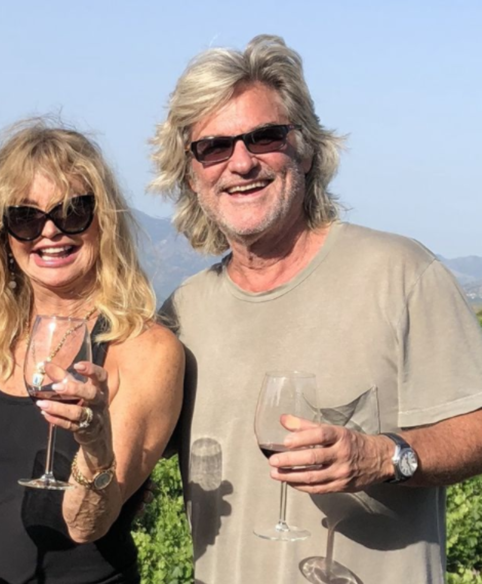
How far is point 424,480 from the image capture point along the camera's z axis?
3.48m

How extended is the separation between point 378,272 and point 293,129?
741 millimetres

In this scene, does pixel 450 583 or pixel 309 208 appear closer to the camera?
pixel 309 208

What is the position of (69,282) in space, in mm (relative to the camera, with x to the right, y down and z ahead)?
(-659, -37, 4055)

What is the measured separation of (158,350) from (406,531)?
110cm

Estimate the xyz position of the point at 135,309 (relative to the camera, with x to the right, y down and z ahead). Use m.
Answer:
(-0.40, 0.07, 4.04)

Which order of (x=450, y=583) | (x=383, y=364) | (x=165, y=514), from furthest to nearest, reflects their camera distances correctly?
(x=165, y=514), (x=450, y=583), (x=383, y=364)

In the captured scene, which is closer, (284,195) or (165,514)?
(284,195)

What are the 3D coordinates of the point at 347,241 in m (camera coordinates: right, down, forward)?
(0.40, -0.19, 3.97)

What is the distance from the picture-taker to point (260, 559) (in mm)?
3783

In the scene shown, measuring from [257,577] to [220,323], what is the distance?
37.9 inches

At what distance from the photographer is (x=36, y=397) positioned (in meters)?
3.13

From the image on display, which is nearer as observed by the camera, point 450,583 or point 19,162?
point 19,162

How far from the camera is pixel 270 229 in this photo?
3984 mm

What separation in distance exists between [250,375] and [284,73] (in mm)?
1217

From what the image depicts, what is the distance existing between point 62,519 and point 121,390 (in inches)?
19.8

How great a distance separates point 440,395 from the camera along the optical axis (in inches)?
141

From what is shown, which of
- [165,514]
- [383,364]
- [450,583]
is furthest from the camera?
[165,514]

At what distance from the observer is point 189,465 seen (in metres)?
4.06

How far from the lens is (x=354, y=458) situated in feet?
10.5

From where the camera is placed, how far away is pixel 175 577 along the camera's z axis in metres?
5.95

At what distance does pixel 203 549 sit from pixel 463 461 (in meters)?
1.07

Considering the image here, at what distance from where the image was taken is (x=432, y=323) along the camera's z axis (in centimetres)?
362
